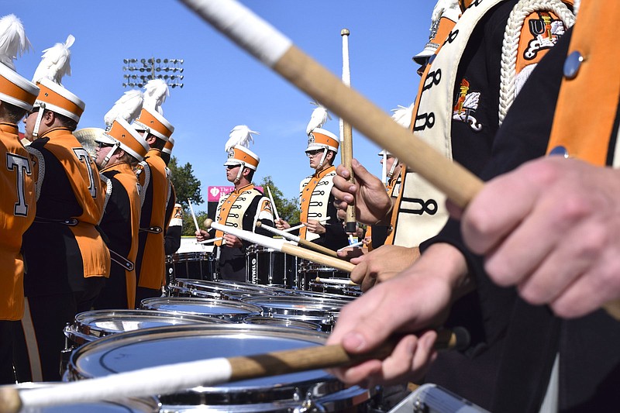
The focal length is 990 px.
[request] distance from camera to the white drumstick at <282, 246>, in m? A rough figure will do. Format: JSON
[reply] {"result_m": 1.8}
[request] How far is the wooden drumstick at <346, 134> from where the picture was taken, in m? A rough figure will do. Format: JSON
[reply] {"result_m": 2.2}
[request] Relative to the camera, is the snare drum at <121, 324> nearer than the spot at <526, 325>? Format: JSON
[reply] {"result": false}
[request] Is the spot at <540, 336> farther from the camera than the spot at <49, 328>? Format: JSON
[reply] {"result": false}
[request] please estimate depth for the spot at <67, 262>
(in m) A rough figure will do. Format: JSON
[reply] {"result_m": 2.9}
